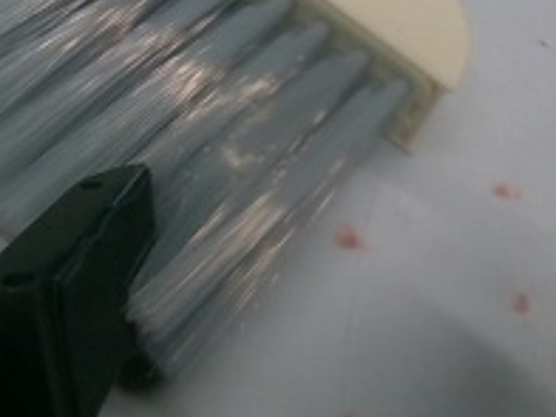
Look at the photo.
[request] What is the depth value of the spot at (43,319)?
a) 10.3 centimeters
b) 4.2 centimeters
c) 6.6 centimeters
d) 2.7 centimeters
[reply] c
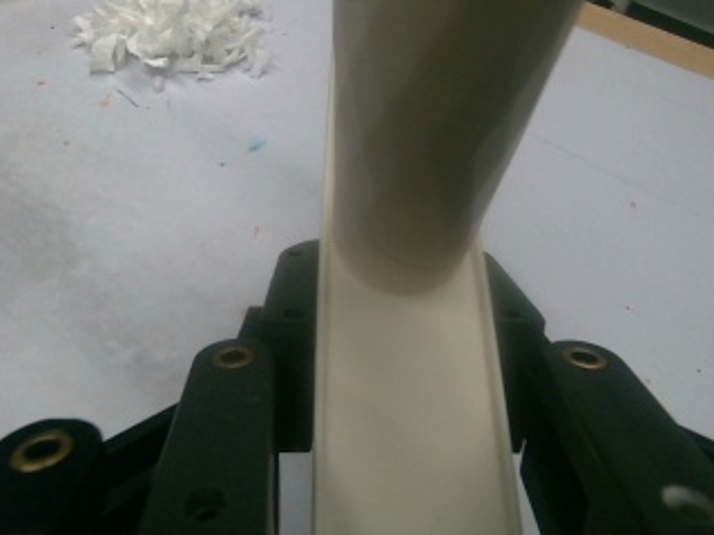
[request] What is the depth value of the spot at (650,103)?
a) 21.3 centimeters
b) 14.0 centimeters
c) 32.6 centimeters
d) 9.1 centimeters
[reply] c
